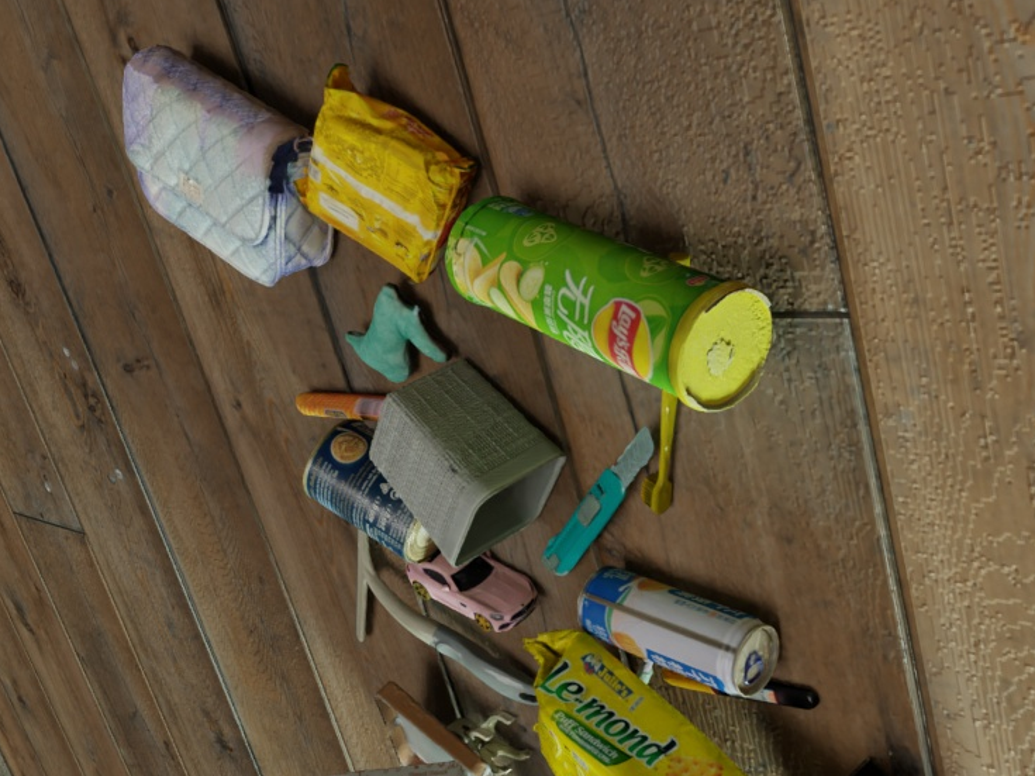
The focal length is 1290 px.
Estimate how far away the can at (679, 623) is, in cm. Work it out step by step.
Endpoints: (582, 592), (775, 669)
Real span ≈ 14.1 cm
Span in the image = √((775 − 582)² + (669 − 592)²) = 208 px
Distance = focal length × real span ÷ span in the image = 1290 × 14.1 ÷ 208 = 87.4 cm
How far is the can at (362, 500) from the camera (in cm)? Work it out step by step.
Endpoints: (336, 425), (415, 563)
Real span ≈ 12.8 cm
Span in the image = √((415 − 336)² + (563 − 425)²) = 159 px
Distance = focal length × real span ÷ span in the image = 1290 × 12.8 ÷ 159 = 103.8 cm
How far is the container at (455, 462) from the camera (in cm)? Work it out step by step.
Endpoints: (409, 381), (523, 529)
Real span ≈ 13.7 cm
Span in the image = √((523 − 409)² + (529 − 381)²) = 187 px
Distance = focal length × real span ÷ span in the image = 1290 × 13.7 ÷ 187 = 94.5 cm
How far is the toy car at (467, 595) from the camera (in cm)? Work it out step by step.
Endpoints: (407, 563), (517, 624)
Real span ≈ 10.1 cm
Span in the image = √((517 − 407)² + (624 − 563)²) = 126 px
Distance = focal length × real span ÷ span in the image = 1290 × 10.1 ÷ 126 = 103.4 cm
